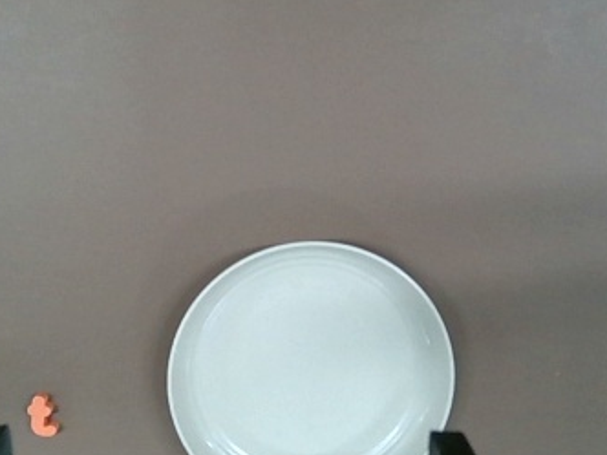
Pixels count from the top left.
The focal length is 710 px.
Seen from the camera, the surface at [74, 52] lies at a depth of 18.4 in.
The surface at [373, 26] lies at roughly 18.8 in from the camera.
The surface at [487, 198] is at a depth of 19.8 in.
The distance separating the surface at [373, 26] and the surface at [496, 211] is roughly 6.1 in.
Measured point to point, the surface at [74, 52] and the surface at [487, 198] are 11.9 in apart.
The distance from the camera to the surface at [496, 211] is 19.9 in.
